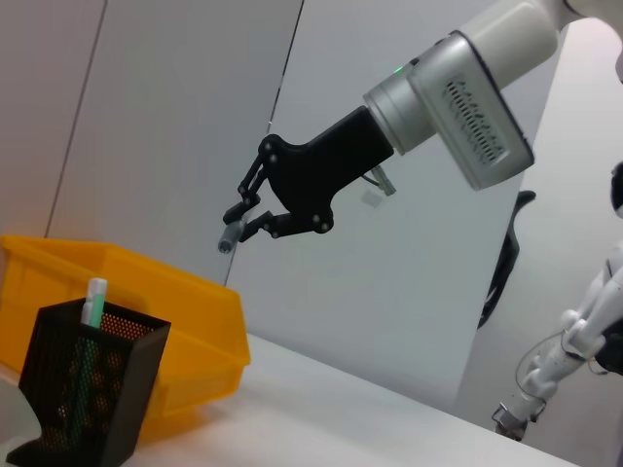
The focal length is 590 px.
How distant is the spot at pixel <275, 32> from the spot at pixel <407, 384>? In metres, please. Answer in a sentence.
The spot at pixel <275, 32> lies at a distance from the spot at pixel <407, 384> of about 0.578 meters.
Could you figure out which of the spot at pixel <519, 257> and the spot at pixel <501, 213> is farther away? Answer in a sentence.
Between the spot at pixel <519, 257> and the spot at pixel <501, 213>, the more distant from the lens is the spot at pixel <519, 257>.
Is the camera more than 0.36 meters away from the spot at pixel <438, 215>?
Yes.
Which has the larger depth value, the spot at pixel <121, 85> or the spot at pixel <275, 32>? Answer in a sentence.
Ranking the spot at pixel <121, 85> and the spot at pixel <275, 32> by depth, the farther comes out as the spot at pixel <275, 32>.
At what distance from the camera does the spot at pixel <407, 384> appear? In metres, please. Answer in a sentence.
Measured from the camera, the spot at pixel <407, 384> is 0.912 meters away.
